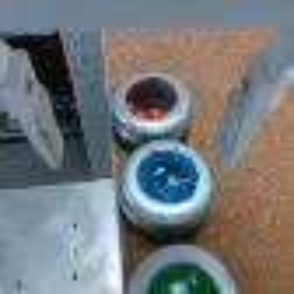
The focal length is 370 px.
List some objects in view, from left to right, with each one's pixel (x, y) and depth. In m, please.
silver metal plate: [54, 239]; 0.715 m
silver jar with red top: [148, 106]; 0.289 m
silver jar with blue top: [166, 190]; 0.246 m

